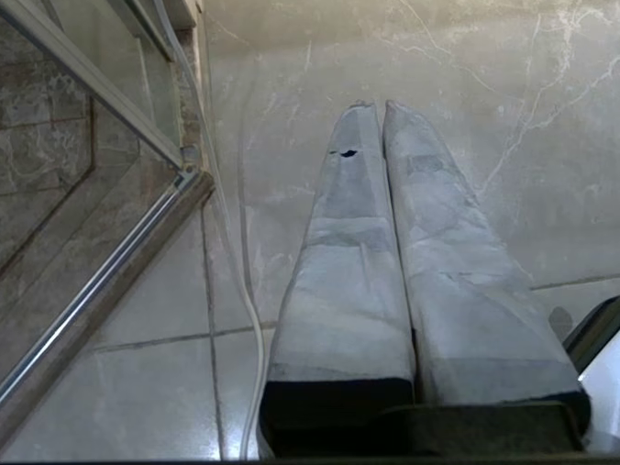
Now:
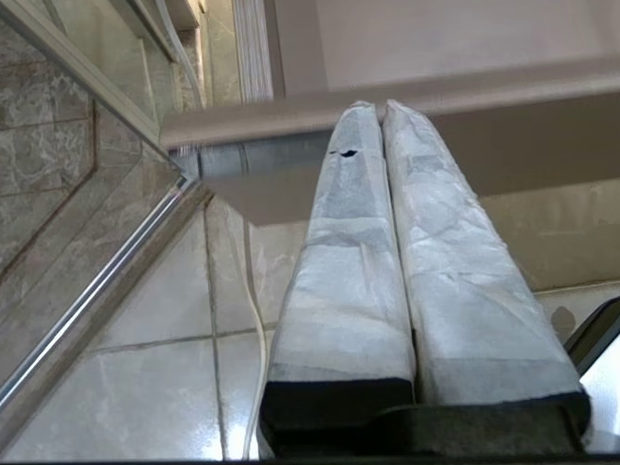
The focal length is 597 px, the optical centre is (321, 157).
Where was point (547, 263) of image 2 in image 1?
[544, 261]
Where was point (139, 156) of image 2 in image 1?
[137, 155]
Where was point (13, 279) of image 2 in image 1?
[10, 278]
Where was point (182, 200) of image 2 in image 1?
[180, 199]
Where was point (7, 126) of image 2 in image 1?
[4, 125]
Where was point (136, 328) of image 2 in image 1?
[133, 327]
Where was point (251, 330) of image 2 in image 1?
[249, 329]
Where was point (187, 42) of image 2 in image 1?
[184, 41]
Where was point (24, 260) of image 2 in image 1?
[21, 260]
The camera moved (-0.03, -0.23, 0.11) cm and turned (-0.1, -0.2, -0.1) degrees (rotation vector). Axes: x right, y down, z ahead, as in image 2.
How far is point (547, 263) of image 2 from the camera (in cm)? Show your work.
Match in image 1: (544, 261)
Lens distortion: small
With the camera's turn undone = (544, 261) rotated by (0.1, 0.2, 0.1) degrees = (546, 260)
Parallax in y = 260 - 263 = -3 px, too small to triangulate
Estimated depth ≈ 63.5 cm
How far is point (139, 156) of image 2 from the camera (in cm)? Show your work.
Match in image 1: (137, 155)
Lens distortion: small
With the camera's turn undone = (137, 155) rotated by (0.1, 0.2, 0.1) degrees = (139, 154)
Parallax in y = 154 - 156 = -2 px, too small to triangulate
Estimated depth ≈ 62.4 cm
